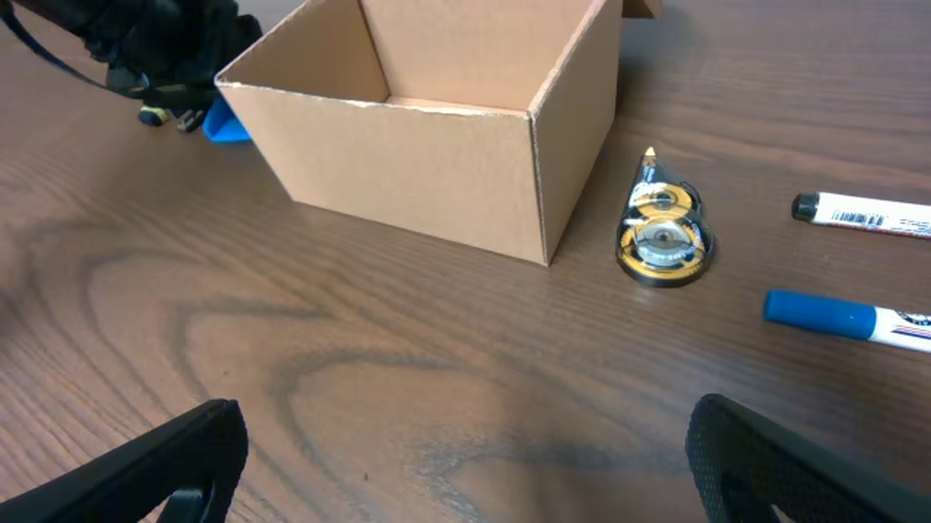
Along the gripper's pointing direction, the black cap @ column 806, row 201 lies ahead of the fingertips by 6 inches.
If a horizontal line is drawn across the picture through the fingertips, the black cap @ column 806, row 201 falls above it.
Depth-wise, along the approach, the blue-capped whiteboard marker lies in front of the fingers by 4 inches.
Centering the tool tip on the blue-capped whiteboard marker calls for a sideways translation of 6 inches to the right.
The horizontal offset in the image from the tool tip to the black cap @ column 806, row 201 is 7 inches to the right.
